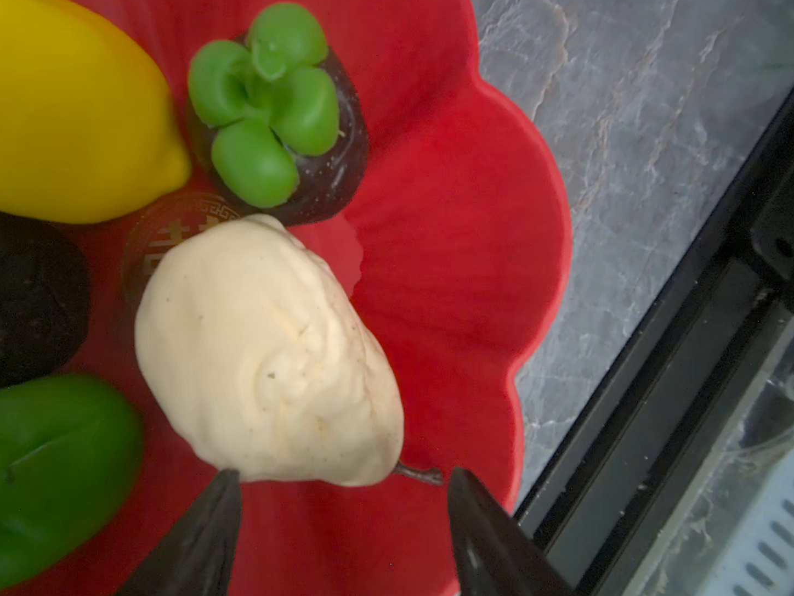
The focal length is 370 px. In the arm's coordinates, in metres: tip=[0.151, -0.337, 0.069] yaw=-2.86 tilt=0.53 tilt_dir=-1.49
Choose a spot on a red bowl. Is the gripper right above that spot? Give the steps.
Red bowl: pixel (457, 213)
Spot straight below the gripper: (346, 478)
Error right in the image ≈ 0.045 m
Error up in the image ≈ 0.072 m
Image right, in the arm's axes = (cos(yaw), sin(yaw)) = (cos(-2.86), sin(-2.86)) = (-0.961, -0.278)
Image up, in the arm's axes = (-sin(yaw), cos(yaw)) = (0.278, -0.961)
Move = error right · image right + error up · image up = 0.045 · (-0.961, -0.278) + 0.072 · (0.278, -0.961) = (-0.023, -0.082) m
Goal = tip + move = (0.151, -0.337) + (-0.023, -0.082) = (0.128, -0.419) m
Distance to move = √((-0.023)² + (-0.082)²) = 0.085 m
Lined up (within 0.02 m)? 0.085 ≥ 0.02, so no
